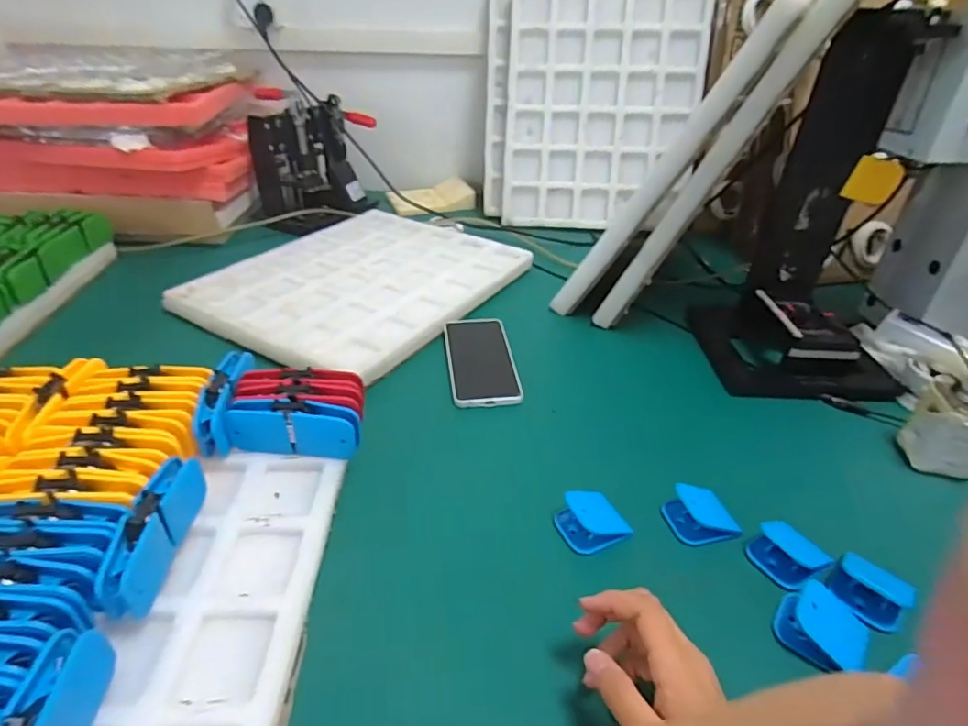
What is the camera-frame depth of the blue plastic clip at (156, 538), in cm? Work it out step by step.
Edge pixels: (193, 459), (113, 618)
Real span across the line of sight ≈ 12.7 cm
Span in the image = sqrt((193 - 113)^2 + (618 - 459)^2) = 178 px
Focal length ≈ 520 px
Distance from the camera = focal length * real span / span in the image = 520 * 12.7 / 178 = 37.1 cm
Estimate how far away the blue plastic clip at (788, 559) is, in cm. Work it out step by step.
Edge pixels: (761, 523), (821, 571)
Real span across the line of sight ≈ 6.3 cm
Span in the image = sqrt((821 - 761)^2 + (571 - 523)^2) = 77 px
Distance from the camera = focal length * real span / span in the image = 520 * 6.3 / 77 = 42.5 cm
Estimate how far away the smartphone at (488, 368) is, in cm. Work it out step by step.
Edge pixels: (482, 318), (482, 407)
Real span across the line of sight ≈ 11.0 cm
Span in the image = 407 - 318 = 89 px
Distance from the camera = focal length * real span / span in the image = 520 * 11.0 / 89 = 64.3 cm
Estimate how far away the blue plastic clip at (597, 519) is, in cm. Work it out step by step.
Edge pixels: (565, 492), (609, 546)
Real span across the line of sight ≈ 6.0 cm
Span in the image = sqrt((609 - 565)^2 + (546 - 492)^2) = 70 px
Distance from the camera = focal length * real span / span in the image = 520 * 6.0 / 70 = 44.6 cm
